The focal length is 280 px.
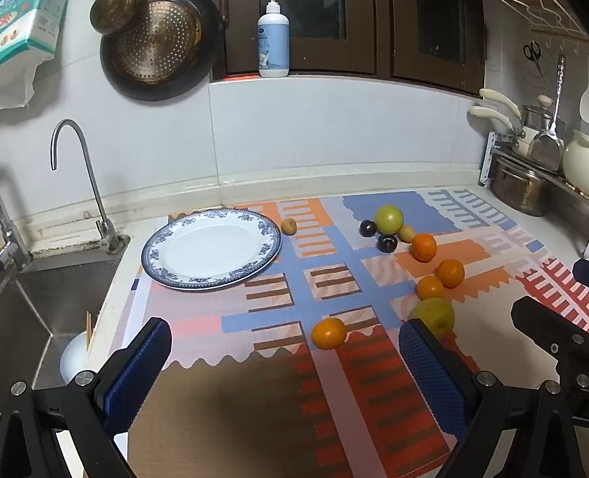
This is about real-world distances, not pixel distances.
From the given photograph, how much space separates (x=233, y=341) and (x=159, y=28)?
48.0 cm

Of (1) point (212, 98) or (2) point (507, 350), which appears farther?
(1) point (212, 98)

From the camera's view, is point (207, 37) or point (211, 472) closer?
point (211, 472)

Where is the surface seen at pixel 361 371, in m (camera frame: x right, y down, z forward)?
(0.066, 0.128, 0.241)

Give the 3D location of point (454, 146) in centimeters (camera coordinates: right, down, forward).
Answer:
(42.5, -24.4, 61.7)

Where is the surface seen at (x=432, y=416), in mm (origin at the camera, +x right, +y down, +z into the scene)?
(126, 160, 190)

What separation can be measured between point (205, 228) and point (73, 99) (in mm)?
387

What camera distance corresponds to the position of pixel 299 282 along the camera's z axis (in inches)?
13.95

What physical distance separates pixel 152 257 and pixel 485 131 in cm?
86.9

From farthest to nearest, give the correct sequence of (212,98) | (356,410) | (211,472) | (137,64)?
(212,98), (137,64), (356,410), (211,472)

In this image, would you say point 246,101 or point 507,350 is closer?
point 507,350

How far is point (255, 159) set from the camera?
53.0cm

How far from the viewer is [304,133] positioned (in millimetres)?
524

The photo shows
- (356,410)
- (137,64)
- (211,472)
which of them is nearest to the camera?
(211,472)

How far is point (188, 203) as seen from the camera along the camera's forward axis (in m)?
0.526

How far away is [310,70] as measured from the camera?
20.35 inches

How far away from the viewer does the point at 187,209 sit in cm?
53.2

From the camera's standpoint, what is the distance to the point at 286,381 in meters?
0.235

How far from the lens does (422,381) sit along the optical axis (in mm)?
83

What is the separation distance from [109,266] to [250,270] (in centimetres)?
26.9

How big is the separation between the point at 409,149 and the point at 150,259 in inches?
23.24

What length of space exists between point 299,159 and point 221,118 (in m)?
0.179

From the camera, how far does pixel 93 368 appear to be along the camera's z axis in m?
0.221
